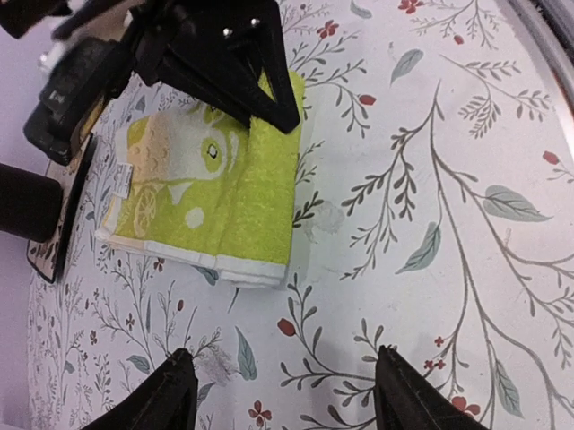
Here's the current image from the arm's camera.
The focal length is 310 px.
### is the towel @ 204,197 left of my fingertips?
yes

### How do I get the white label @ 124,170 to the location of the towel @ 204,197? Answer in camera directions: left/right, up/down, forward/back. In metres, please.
right: 0.095 m, down: 0.028 m, back: 0.061 m

